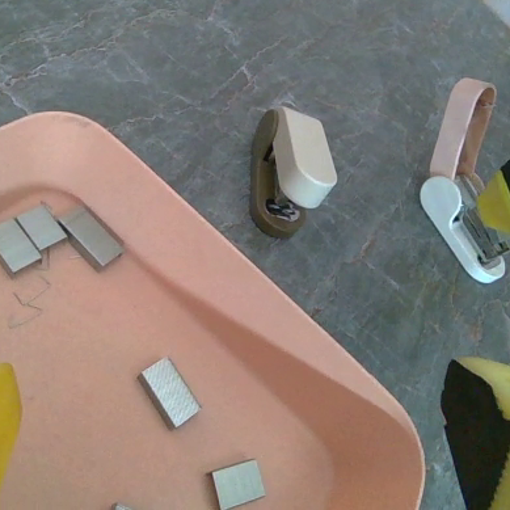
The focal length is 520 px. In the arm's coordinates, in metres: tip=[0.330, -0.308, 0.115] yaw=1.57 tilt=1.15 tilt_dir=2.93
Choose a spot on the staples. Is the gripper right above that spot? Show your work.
Staples: pixel (53, 235)
Going straight down, the gripper lands at: (105, 475)
Gap right in the picture ≈ -0.033 m
Gap up in the picture ≈ 0.080 m
Picture right, in the arm's axes = (cos(yaw), sin(yaw)) = (cos(1.57), sin(1.57)) = (0.001, 1.000)
Picture up, in the arm's axes = (-sin(yaw), cos(yaw)) = (-1.000, 0.001)
Move = gap right · picture right + gap up · picture up = -0.033 · (0.001, 1.000) + 0.080 · (-1.000, 0.001) = (-0.080, -0.033) m
Goal = tip + move = (0.330, -0.308) + (-0.080, -0.033) = (0.250, -0.341) m
Length of the move = √((-0.080)² + (-0.033)²) = 0.087 m
Lined up (within 0.02 m)? 0.087 ≥ 0.02, so no
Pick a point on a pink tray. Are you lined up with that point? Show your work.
Pink tray: pixel (243, 313)
Going straight down, the gripper lands at: (105, 475)
Gap right in the picture ≈ 0.039 m
Gap up in the picture ≈ 0.053 m
Picture right, in the arm's axes = (cos(yaw), sin(yaw)) = (cos(1.57), sin(1.57)) = (0.001, 1.000)
Picture up, in the arm's axes = (-sin(yaw), cos(yaw)) = (-1.000, 0.001)
Move = gap right · picture right + gap up · picture up = 0.039 · (0.001, 1.000) + 0.053 · (-1.000, 0.001) = (-0.053, 0.039) m
Goal = tip + move = (0.330, -0.308) + (-0.053, 0.039) = (0.277, -0.269) m
Length of the move = √((-0.053)² + 0.039²) = 0.066 m
Lined up (within 0.02 m)? 0.066 ≥ 0.02, so no
